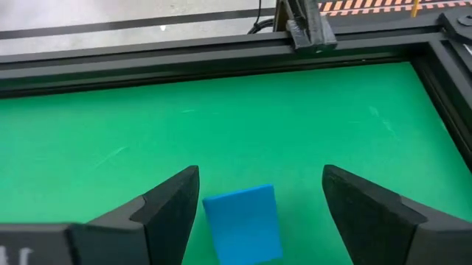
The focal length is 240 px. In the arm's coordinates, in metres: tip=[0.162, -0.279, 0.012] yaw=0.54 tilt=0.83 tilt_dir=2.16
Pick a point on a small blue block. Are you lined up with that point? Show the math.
Small blue block: at (241, 210)
Where the gripper would land if lowered vertically: (258, 184)
Error right in the picture ≈ -0.009 m
Error up in the picture ≈ -0.017 m
Picture right, in the arm's axes = (cos(yaw), sin(yaw)) = (cos(0.54), sin(0.54)) = (0.858, 0.514)
Picture up, in the arm's axes = (-sin(yaw), cos(yaw)) = (-0.514, 0.858)
Move = error right × picture right + error up × picture up = -0.009 × (0.858, 0.514) + (-0.017) × (-0.514, 0.858) = (0.001, -0.019) m
Target = tip + move = (0.162, -0.279) + (0.001, -0.019) = (0.163, -0.298) m
Distance to move = √(0.001² + (-0.019)²) = 0.019 m
Lined up (within 0.02 m)? 0.019 < 0.02, so yes
